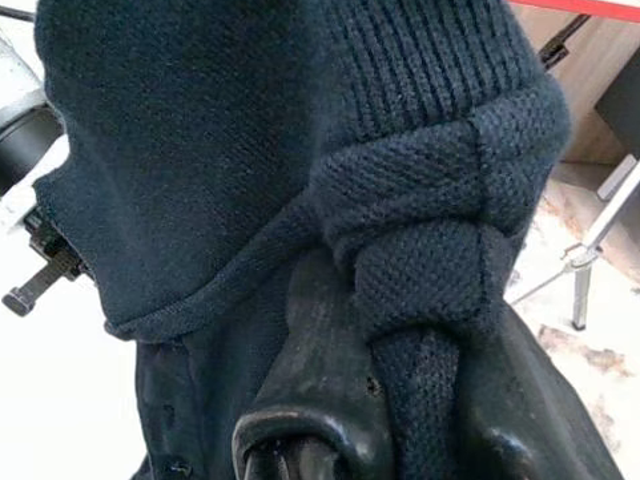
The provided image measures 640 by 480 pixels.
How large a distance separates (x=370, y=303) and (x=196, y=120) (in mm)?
53

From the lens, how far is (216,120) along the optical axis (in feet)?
0.312

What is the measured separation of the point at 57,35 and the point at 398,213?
6.9 cm

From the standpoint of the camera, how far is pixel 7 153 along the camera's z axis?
241 mm

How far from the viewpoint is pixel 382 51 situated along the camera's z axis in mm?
62

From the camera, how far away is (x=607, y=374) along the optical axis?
1.122 meters

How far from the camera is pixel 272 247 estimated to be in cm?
10.3

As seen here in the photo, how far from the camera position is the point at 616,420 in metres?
1.055

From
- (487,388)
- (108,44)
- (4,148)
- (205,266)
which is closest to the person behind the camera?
(487,388)

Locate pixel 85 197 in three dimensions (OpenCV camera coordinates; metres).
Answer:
(-0.059, -0.011, 0.136)

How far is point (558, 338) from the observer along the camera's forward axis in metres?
1.150

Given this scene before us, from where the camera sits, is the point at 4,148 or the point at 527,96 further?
the point at 4,148

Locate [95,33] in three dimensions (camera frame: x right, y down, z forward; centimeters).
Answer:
(-3.7, -3.4, 8.9)

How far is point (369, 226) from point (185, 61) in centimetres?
4.6

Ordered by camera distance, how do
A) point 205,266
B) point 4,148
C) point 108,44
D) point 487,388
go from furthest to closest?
point 4,148 > point 205,266 > point 108,44 > point 487,388

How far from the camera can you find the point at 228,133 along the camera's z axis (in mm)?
96

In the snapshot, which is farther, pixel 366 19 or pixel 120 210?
pixel 120 210

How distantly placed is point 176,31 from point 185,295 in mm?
66

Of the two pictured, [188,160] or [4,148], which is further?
[4,148]

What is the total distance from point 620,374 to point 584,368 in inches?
3.56

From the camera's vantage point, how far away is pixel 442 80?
0.199ft

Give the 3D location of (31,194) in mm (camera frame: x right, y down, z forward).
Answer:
(-124, -19, 233)

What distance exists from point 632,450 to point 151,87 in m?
1.207
